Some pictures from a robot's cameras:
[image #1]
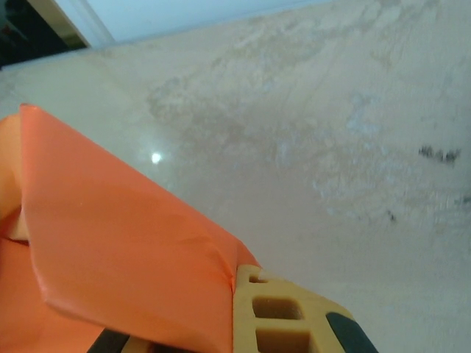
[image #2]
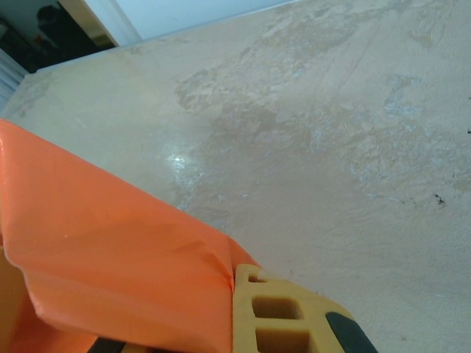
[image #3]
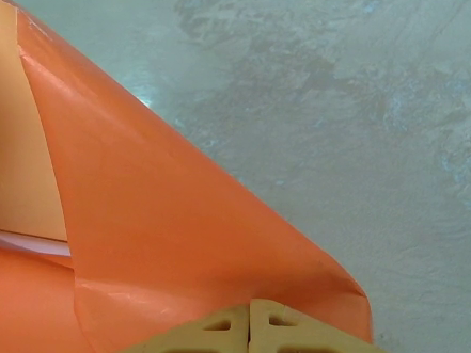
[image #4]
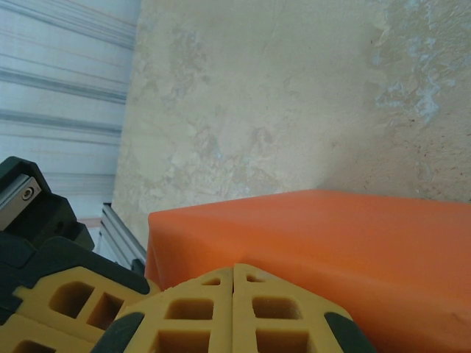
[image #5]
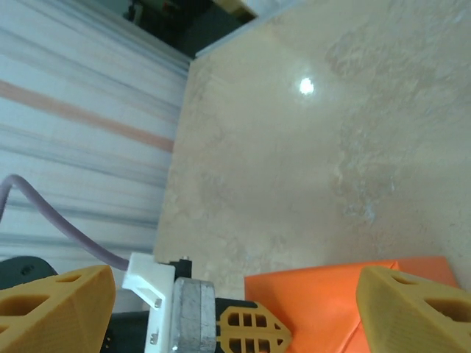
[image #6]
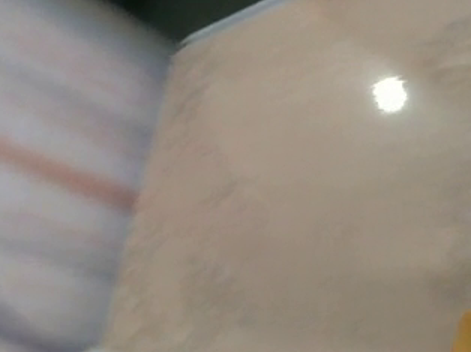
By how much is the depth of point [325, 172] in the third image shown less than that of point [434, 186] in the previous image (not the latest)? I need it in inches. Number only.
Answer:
1.8
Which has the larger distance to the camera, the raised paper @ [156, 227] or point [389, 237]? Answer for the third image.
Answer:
point [389, 237]
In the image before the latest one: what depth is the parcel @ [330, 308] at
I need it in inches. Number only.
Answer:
8.5
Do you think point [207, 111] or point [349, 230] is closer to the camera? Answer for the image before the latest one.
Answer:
point [349, 230]
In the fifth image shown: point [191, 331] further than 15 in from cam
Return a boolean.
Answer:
False
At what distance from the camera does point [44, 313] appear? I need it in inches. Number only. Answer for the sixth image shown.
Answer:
31.7
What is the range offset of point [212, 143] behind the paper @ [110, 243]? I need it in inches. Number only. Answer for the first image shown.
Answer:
10.6
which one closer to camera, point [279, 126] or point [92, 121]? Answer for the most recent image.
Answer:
point [279, 126]
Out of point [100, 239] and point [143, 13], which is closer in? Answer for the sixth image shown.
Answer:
point [100, 239]
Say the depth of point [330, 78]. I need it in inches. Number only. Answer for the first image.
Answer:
13.2
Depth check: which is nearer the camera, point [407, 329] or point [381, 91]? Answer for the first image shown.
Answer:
point [407, 329]
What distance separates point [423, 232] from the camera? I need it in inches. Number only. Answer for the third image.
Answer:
9.5
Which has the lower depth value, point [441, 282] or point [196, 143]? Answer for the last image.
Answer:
point [441, 282]
